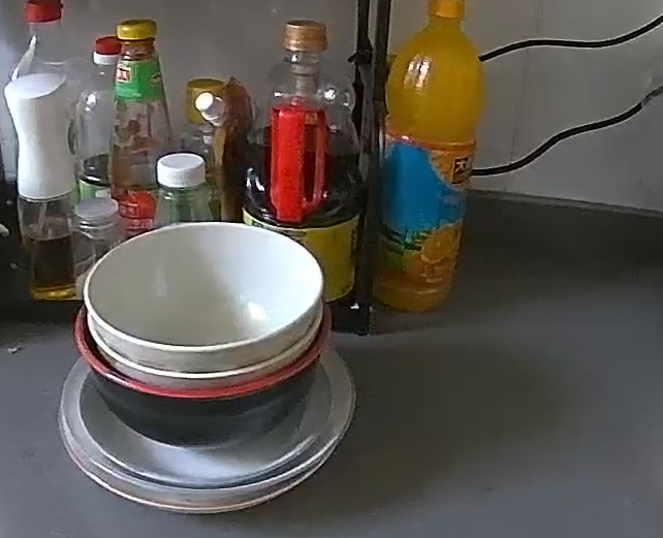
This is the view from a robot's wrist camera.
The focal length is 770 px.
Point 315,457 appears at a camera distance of 0.480 m.
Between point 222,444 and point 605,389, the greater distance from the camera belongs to point 605,389.
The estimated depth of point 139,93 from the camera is 0.623 m.
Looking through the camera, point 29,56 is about 0.672 m away.
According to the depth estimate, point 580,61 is 0.778 m from the camera.
